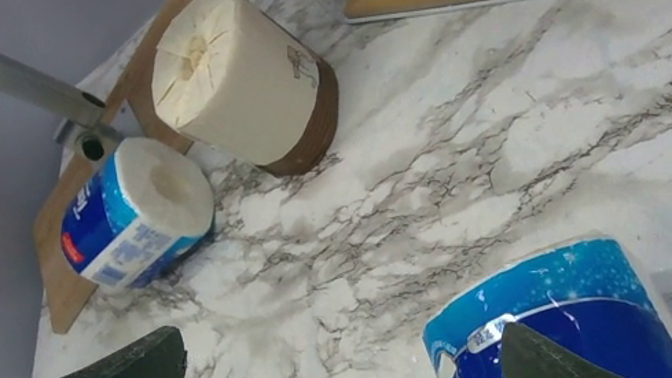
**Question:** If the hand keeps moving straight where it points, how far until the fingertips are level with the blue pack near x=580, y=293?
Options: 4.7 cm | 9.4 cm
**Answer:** 4.7 cm

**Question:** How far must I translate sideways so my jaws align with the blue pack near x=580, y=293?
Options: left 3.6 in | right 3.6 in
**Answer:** right 3.6 in

